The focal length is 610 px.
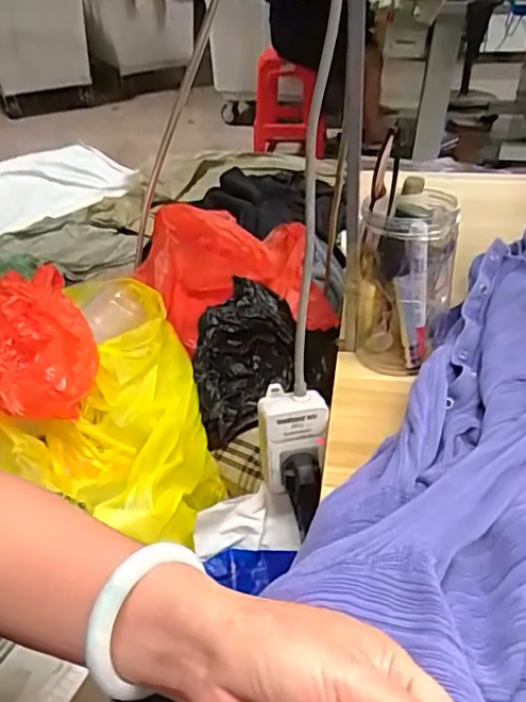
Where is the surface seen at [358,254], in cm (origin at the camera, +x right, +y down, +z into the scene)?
(8.5, -8.5, 55.7)

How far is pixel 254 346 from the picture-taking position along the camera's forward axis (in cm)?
73.8

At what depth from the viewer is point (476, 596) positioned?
376 mm

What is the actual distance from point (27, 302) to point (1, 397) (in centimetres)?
10.8

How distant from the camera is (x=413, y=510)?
0.405 meters

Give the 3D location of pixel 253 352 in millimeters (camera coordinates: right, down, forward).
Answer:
(-12, 3, 739)

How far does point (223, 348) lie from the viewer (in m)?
0.748

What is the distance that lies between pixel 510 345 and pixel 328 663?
407 mm

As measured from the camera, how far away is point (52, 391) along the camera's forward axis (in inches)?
22.52

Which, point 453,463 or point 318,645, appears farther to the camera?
point 453,463

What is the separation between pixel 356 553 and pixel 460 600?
0.229 feet

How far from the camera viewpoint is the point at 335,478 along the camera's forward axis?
1.591 feet

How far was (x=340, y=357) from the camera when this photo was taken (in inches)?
24.31

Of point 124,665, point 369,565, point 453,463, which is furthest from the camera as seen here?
point 453,463

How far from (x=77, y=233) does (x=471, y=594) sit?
8.379ft

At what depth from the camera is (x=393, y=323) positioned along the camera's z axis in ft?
1.959

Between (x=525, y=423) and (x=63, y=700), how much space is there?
447 millimetres

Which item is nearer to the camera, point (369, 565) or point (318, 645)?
point (318, 645)

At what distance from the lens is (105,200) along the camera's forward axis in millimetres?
2826

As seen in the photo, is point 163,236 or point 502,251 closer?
point 502,251

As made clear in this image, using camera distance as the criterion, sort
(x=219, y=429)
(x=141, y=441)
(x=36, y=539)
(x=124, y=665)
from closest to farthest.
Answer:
(x=124, y=665) → (x=36, y=539) → (x=141, y=441) → (x=219, y=429)

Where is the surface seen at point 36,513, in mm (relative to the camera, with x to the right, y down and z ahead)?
(-121, 87, 321)

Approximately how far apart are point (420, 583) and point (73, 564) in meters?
0.193
